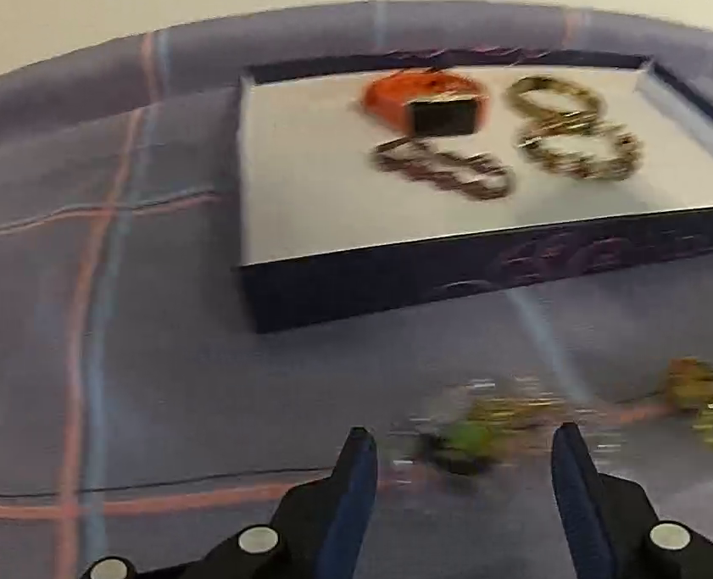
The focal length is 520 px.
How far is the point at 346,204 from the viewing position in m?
0.237

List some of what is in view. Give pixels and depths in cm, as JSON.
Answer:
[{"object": "tray", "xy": [526, 279], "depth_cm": 19.5}]

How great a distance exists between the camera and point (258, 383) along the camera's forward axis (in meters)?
0.171

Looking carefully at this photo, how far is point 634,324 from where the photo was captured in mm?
182

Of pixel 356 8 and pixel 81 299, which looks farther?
pixel 356 8

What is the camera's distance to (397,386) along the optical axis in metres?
0.169

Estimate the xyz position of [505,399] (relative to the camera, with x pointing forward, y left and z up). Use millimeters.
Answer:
(162, -48, -36)

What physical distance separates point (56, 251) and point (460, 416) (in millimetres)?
197

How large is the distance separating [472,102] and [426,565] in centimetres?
23.0

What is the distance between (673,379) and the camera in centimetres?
15.2

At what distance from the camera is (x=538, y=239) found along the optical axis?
0.180 metres

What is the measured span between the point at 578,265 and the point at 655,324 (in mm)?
40

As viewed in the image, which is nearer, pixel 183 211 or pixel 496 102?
pixel 183 211

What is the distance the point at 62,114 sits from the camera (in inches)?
13.45

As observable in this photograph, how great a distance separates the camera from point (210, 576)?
0.070m

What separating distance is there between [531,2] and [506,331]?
0.331 metres

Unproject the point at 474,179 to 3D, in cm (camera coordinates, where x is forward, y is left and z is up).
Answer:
(24.8, -5.7, 5.5)

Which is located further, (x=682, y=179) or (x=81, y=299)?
(x=682, y=179)
